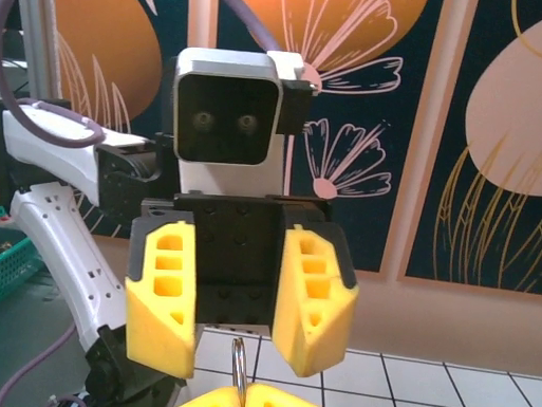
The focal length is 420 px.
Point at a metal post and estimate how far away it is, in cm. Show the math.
Location: (33, 22)
Opposite edges: (26, 48), (55, 46)
Size in pixels = √((55 - 26)² + (48 - 46)²) = 29 px
Actual size ≈ 4.3 cm
Distance = focal length × actual size / size in pixels = 420 × 4.3 / 29 = 62.3 cm
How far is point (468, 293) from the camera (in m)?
0.704
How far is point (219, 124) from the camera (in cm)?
17.4
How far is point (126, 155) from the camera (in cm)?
32.9
